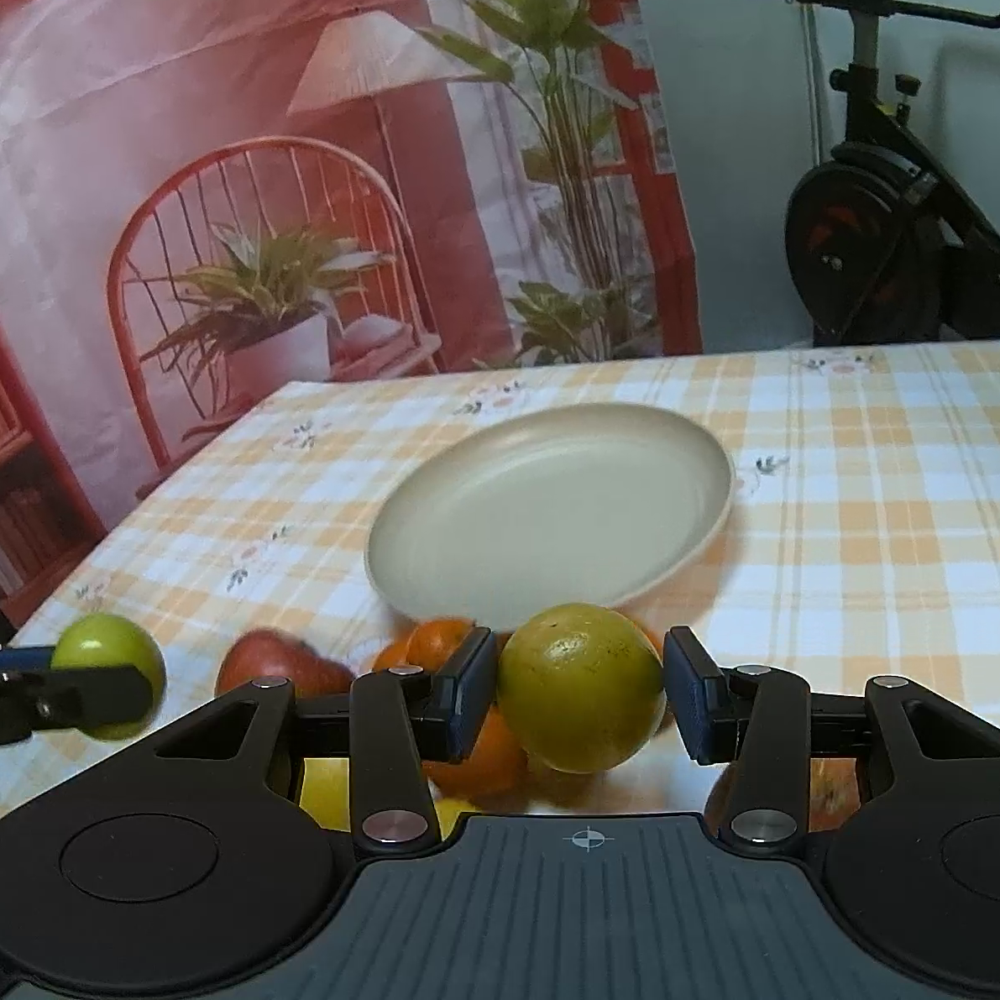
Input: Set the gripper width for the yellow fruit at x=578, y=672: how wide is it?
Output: 37 mm
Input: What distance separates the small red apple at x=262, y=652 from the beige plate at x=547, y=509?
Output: 179 mm
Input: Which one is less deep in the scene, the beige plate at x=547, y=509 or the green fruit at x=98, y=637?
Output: the green fruit
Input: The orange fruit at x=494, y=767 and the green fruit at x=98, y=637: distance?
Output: 142 mm
